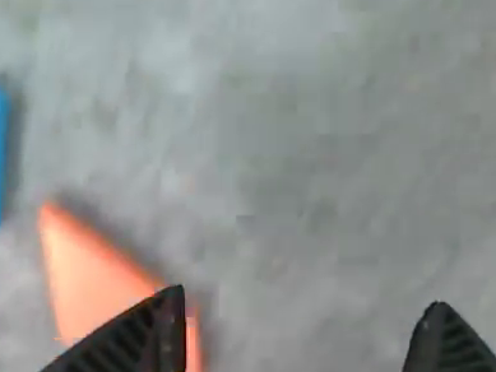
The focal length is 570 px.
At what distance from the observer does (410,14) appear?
151 mm

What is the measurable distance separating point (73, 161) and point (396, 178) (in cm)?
8.6

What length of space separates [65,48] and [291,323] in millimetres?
95

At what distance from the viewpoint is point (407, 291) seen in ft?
0.544

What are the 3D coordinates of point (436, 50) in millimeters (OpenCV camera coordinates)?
(49, -35, 153)

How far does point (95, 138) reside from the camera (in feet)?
0.482

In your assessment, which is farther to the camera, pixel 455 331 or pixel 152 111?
pixel 152 111

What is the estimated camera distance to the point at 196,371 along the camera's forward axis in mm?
158

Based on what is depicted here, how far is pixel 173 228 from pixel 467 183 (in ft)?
0.268

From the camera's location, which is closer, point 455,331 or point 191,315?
point 455,331

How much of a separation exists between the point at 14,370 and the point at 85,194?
54 mm

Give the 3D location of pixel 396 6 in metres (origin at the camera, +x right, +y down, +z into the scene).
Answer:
(0.037, -0.045, 0.150)

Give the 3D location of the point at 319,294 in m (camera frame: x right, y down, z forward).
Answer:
(0.020, 0.031, 0.163)

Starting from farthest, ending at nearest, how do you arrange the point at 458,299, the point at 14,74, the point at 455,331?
the point at 458,299
the point at 14,74
the point at 455,331

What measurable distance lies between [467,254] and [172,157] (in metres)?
0.088

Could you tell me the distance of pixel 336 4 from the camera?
14.8cm

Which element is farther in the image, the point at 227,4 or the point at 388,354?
the point at 388,354

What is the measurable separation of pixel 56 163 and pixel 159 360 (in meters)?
0.062

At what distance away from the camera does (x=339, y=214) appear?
0.521 ft

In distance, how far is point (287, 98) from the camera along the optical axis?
151mm

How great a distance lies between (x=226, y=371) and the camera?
163mm

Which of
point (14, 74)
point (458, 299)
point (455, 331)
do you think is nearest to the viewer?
point (455, 331)

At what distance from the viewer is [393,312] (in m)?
0.167
